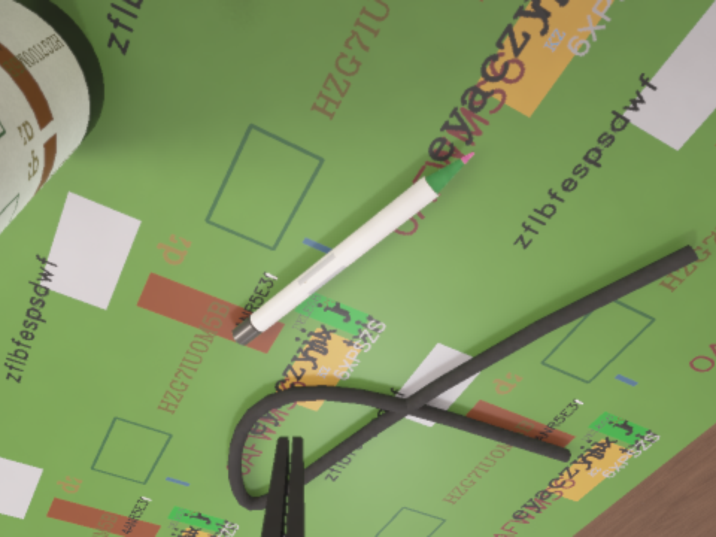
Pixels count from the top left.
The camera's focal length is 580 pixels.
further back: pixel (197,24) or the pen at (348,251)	The pen at (348,251).
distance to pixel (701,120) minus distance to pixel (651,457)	-96 mm.
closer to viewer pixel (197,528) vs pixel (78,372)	Pixel (78,372).
